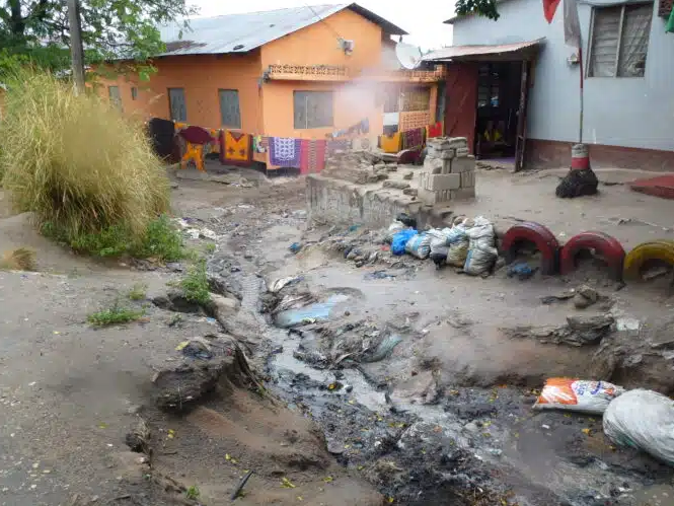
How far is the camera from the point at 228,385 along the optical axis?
4.19m

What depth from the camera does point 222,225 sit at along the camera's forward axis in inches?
485

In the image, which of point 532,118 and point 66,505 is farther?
point 532,118

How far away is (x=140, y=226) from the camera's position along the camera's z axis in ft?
23.3

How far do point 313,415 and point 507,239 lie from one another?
3604 mm

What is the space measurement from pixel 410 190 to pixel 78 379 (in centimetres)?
693

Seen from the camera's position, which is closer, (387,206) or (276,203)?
(387,206)

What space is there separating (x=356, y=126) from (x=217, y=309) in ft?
38.9

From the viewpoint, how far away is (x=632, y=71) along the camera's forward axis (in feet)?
32.0

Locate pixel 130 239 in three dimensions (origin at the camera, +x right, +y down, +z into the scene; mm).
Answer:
(-2658, -168, 7029)

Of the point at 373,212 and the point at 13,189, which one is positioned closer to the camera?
the point at 13,189

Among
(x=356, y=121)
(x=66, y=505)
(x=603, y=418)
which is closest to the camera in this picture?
(x=66, y=505)

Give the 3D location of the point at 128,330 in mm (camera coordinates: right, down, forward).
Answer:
(-1688, 624, 4400)

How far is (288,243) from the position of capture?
35.9ft

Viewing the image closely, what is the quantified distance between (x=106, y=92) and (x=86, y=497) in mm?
20401

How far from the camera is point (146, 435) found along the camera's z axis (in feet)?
10.5

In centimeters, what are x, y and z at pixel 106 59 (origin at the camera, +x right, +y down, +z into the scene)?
(-524, -441, 1258)

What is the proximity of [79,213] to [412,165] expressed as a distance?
8090mm

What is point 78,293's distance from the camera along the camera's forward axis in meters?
5.17

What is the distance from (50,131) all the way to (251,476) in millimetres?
5312

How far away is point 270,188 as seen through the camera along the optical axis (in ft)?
50.6

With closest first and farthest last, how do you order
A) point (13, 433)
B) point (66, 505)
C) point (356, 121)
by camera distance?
point (66, 505)
point (13, 433)
point (356, 121)

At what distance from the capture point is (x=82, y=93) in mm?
7846
